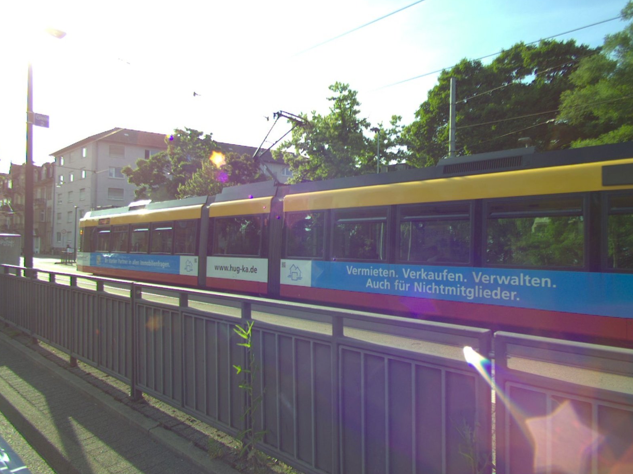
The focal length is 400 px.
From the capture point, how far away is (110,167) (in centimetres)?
5410

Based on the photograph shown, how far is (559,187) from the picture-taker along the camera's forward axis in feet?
22.4

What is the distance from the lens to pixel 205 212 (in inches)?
524

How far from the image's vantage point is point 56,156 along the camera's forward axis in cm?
6206

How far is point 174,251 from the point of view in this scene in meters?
14.4

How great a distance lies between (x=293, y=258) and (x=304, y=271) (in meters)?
0.52

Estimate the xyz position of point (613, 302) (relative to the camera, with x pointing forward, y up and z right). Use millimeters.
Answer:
(6250, -964, 4512)

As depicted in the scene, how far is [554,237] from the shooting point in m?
6.80

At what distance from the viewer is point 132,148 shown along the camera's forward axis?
183 ft

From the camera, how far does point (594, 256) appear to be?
6419 millimetres

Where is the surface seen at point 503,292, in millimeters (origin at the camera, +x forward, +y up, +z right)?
(7242, -949, 3313)

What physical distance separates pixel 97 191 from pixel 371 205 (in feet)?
177

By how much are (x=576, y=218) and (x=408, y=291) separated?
3.20 meters

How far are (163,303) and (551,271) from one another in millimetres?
9397

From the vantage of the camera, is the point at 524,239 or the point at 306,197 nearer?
the point at 524,239

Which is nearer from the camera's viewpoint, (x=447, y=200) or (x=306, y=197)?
(x=447, y=200)

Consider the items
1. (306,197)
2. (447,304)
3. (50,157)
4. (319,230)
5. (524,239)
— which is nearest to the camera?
(447,304)

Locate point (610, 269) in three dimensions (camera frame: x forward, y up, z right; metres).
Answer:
(6.32, -0.49, 4.51)

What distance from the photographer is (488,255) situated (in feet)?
24.4

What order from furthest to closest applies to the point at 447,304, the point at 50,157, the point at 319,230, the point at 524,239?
the point at 50,157 → the point at 319,230 → the point at 524,239 → the point at 447,304

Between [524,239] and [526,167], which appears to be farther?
[524,239]

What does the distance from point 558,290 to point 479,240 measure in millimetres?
1464

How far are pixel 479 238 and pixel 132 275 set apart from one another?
13.8 m
